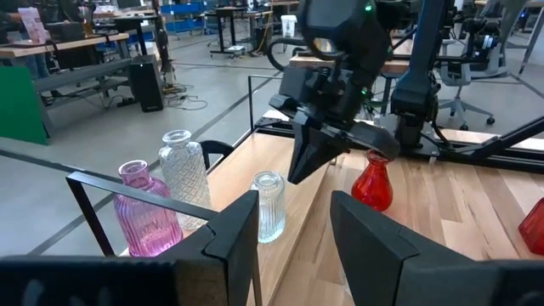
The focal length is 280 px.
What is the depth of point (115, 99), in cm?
366.5
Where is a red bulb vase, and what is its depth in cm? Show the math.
Position in the image: (371, 189)
Edge pixels: (361, 174), (391, 187)
Size in the image = sqrt((391 - 361)^2 + (187 - 174)^2) = 33 px
Real size ≈ 5.3 cm
Distance from the camera = focal length * real size / size in the image = 280 * 5.3 / 33 = 45.0 cm
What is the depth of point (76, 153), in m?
2.471
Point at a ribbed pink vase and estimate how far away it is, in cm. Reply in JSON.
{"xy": [150, 225], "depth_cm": 30.4}
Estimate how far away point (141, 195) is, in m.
0.238
